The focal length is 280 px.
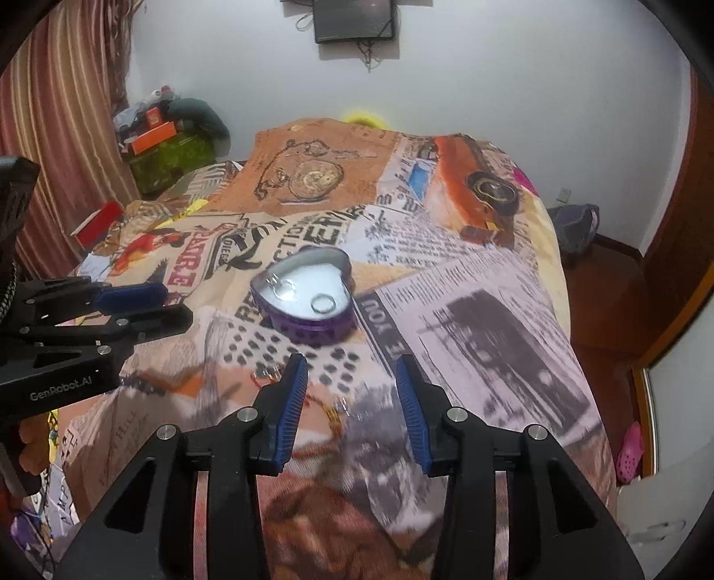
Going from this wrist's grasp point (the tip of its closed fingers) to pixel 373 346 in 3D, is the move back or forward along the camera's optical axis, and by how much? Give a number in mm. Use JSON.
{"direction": "forward", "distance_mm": 101}

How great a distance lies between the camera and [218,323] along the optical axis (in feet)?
0.81

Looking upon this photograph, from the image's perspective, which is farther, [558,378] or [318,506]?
[558,378]

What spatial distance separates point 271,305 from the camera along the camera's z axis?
9.17 inches

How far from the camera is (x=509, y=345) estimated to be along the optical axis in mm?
212

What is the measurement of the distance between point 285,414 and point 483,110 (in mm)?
1526

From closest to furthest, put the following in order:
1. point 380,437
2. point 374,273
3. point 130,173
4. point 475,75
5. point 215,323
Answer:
1. point 380,437
2. point 215,323
3. point 374,273
4. point 475,75
5. point 130,173

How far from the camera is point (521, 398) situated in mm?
171

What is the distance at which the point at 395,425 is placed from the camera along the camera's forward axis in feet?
0.58

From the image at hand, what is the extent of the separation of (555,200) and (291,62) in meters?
1.69

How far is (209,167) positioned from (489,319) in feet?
4.05

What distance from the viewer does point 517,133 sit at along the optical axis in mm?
1047

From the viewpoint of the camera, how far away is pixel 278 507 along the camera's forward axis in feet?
0.39

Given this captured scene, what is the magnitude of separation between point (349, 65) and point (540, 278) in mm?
1339

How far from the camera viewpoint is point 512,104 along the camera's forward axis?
0.94 metres

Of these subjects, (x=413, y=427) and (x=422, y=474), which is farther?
(x=422, y=474)

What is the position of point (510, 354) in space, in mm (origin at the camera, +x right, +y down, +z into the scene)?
(141, 51, 205)

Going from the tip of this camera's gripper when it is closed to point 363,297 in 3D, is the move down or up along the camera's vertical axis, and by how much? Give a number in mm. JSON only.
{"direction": "up", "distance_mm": 34}

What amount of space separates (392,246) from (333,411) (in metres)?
0.20

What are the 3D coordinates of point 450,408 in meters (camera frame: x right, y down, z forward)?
(0.033, 0.036, 0.079)

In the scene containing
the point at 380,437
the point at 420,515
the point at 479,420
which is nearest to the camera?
the point at 479,420

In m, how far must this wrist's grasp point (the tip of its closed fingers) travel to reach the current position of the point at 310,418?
0.08

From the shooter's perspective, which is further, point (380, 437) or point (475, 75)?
point (475, 75)

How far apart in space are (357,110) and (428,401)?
152.8cm

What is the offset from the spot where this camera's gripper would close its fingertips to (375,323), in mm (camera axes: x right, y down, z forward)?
(24, -11, 120)

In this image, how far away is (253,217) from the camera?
1.744 ft

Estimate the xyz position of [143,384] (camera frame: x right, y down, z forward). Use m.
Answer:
(-0.184, 0.081, 0.189)
